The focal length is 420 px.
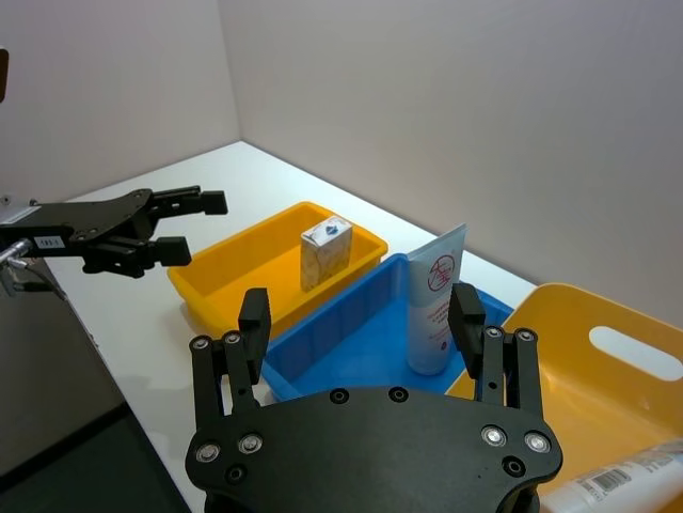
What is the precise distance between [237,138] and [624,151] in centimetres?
81.9

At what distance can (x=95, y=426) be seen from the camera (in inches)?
46.29

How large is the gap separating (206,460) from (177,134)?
3.022ft

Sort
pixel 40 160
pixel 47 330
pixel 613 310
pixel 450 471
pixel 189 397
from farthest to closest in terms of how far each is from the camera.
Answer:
pixel 47 330, pixel 40 160, pixel 189 397, pixel 613 310, pixel 450 471

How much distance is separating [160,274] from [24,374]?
67.0 centimetres

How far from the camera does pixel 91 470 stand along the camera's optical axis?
1105 mm

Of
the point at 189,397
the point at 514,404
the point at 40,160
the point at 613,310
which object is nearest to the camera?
the point at 514,404

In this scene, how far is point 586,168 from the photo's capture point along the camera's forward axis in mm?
464

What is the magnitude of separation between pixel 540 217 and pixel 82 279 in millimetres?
669

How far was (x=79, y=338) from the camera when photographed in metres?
1.054

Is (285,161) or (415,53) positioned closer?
(415,53)

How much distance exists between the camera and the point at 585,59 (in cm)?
41.4

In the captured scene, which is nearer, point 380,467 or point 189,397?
point 380,467

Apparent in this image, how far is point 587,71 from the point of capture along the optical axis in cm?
41.6

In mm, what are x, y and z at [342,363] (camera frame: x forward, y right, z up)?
(497, -2, -130)

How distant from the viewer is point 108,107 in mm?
796

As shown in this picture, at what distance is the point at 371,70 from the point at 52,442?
1.281 meters

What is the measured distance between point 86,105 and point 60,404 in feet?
2.662

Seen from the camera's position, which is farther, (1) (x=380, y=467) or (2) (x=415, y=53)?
(2) (x=415, y=53)

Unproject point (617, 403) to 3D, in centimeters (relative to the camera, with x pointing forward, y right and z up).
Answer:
(42.8, 28.2, -15.4)

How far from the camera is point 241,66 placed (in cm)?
86.3

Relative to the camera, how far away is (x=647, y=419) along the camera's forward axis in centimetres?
40.9

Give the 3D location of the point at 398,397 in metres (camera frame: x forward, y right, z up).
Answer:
(0.127, 0.017, -0.044)
